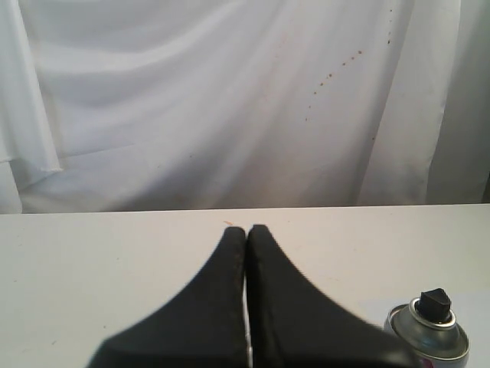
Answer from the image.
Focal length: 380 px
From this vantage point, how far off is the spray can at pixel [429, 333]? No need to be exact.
337 mm.
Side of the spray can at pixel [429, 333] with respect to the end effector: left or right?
Right.
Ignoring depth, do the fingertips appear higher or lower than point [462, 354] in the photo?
Higher.
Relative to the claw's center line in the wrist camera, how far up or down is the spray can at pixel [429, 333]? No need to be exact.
185 mm down.
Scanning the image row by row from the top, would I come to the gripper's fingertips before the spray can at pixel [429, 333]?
Yes.
